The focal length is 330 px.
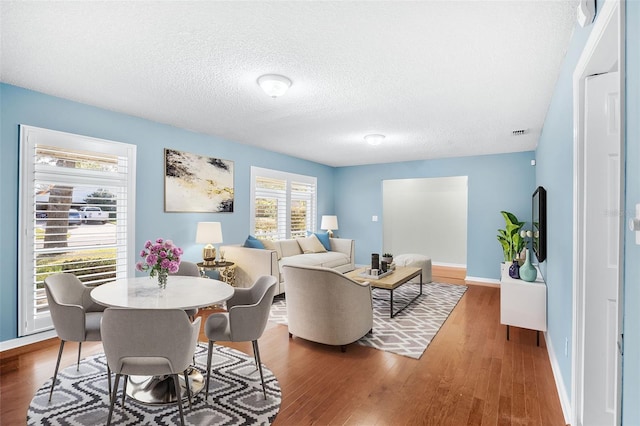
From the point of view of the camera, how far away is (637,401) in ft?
3.36

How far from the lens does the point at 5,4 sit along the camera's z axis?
6.20 feet

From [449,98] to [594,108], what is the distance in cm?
164

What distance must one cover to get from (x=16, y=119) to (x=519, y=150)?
7.12 m

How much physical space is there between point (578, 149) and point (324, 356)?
8.31ft

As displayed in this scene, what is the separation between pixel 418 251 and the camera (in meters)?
8.70

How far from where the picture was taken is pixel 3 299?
3.05m

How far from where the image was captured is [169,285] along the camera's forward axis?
2.68 metres

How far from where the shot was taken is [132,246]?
13.1 feet

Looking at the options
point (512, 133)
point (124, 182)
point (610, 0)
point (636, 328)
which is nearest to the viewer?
point (636, 328)

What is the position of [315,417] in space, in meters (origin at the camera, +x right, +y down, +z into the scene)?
(-0.03, 1.34, 2.13)

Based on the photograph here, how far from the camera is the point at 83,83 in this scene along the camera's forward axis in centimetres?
302

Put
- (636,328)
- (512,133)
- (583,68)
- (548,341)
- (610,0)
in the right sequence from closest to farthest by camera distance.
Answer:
(636,328)
(610,0)
(583,68)
(548,341)
(512,133)

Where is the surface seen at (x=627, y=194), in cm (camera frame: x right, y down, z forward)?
(107, -6, 114)

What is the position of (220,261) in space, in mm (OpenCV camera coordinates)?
(-1470, 716, 4809)

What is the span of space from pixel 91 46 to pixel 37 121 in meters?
1.51

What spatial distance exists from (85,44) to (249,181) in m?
3.54

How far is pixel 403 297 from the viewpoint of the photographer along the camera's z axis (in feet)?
16.7

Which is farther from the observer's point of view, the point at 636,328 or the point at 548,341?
the point at 548,341

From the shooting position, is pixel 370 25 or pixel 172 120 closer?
pixel 370 25

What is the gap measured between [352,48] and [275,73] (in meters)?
0.74

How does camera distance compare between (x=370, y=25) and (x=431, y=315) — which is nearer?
(x=370, y=25)

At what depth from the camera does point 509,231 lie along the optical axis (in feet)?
17.8
